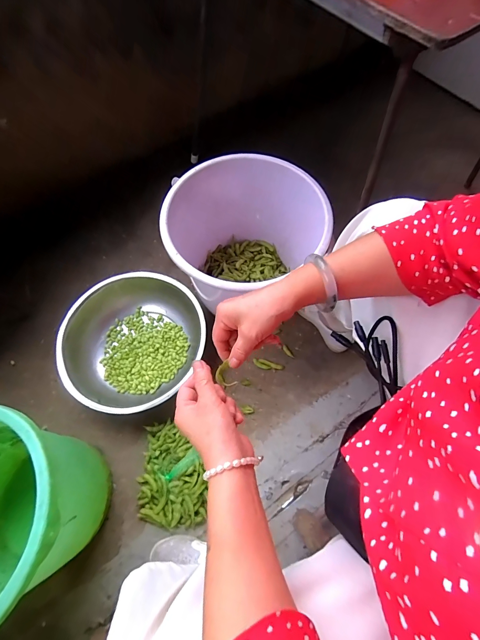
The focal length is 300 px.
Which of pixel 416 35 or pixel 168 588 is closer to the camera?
pixel 416 35

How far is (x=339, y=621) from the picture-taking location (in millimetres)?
265

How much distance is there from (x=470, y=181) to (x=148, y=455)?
4.285ft

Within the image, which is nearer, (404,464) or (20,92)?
(404,464)

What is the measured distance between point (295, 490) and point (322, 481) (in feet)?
0.214

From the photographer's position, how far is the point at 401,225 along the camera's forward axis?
320 millimetres

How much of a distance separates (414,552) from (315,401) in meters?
0.601

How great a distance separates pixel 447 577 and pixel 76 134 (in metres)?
1.204

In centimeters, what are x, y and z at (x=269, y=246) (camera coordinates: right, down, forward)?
(8.7, -22.0, 88.0)

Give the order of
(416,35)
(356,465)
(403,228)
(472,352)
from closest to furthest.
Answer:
(472,352) < (356,465) < (403,228) < (416,35)

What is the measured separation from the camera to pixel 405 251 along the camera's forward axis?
1.023ft

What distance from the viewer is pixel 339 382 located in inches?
31.10

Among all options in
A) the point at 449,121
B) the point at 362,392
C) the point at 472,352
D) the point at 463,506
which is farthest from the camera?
the point at 449,121

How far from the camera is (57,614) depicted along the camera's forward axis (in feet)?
1.943

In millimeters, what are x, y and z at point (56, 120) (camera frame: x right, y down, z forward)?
(-536, -582, 863)

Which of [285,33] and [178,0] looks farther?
[285,33]

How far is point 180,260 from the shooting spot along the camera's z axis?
1.836ft

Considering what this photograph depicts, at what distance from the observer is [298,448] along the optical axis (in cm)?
71.3

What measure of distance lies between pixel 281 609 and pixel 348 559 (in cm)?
14.3

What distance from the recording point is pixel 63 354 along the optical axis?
70.6 cm

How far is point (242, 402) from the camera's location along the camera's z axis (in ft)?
2.493

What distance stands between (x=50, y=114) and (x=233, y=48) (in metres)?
0.635

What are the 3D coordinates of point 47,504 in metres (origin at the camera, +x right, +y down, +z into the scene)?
(-0.269, 0.257, 0.412)
